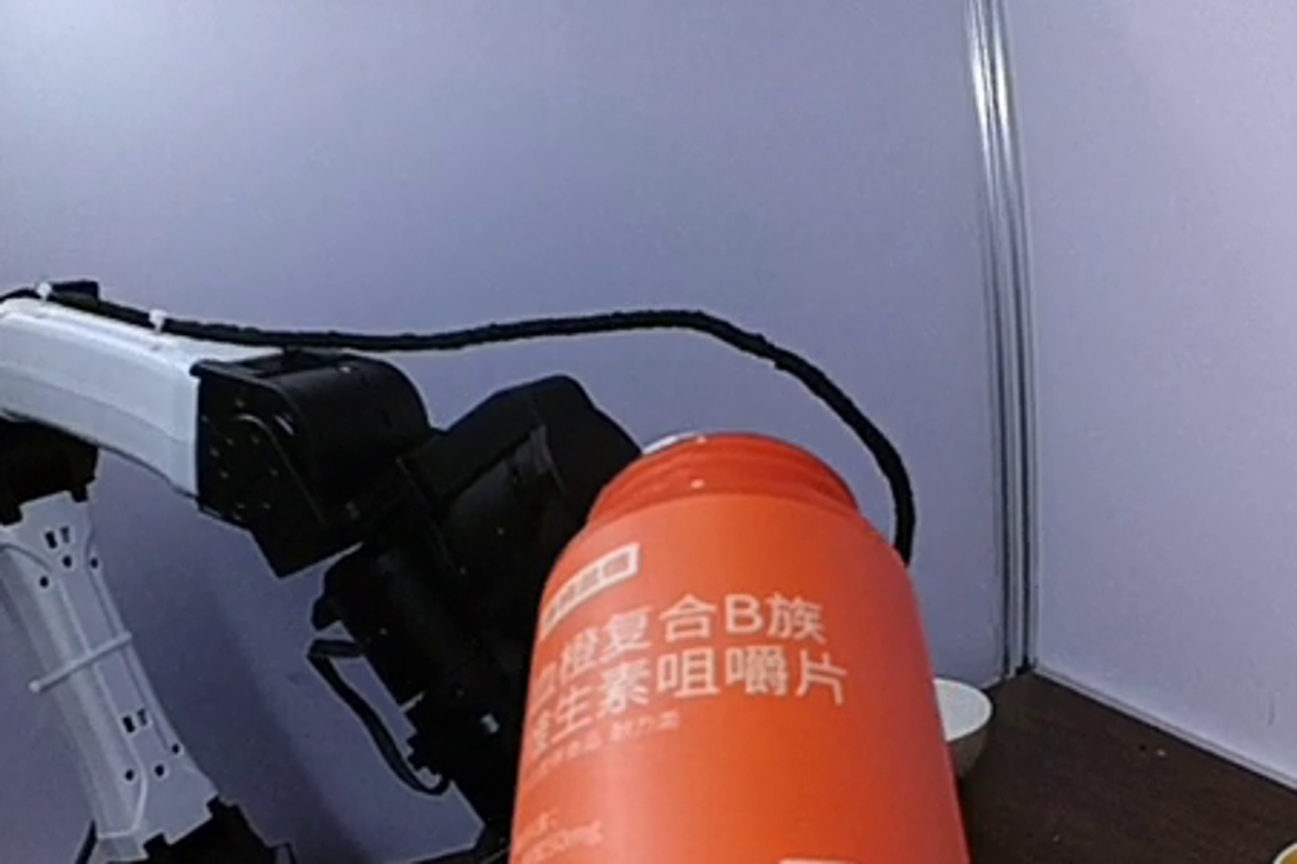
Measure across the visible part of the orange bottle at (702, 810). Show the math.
Actual size ≈ 4.6 cm
Edge pixels: (517, 810), (956, 810)
Apparent size = 956 − 517 = 439 px
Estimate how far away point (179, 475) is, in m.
0.335
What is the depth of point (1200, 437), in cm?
73.9
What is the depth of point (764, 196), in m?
0.788
